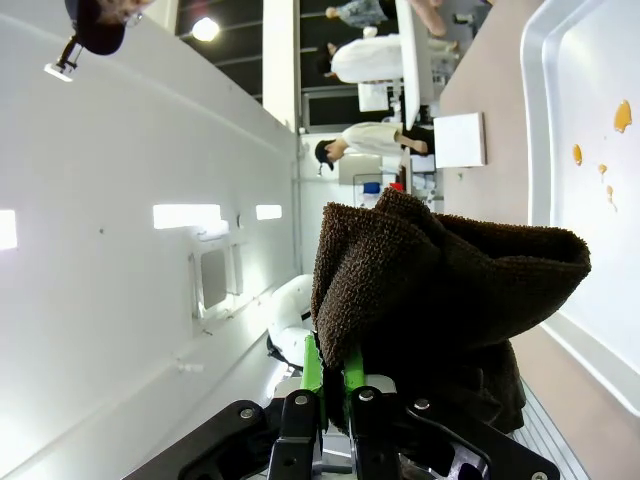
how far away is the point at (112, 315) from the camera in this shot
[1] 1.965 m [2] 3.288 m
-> 1
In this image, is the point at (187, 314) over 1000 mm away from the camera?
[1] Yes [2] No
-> 1
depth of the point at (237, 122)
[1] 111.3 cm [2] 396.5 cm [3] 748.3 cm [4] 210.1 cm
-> 2
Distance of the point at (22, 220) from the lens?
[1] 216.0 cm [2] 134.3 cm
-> 2
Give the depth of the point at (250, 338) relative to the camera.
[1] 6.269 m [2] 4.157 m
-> 2
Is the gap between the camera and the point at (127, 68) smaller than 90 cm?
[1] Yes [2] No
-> 2
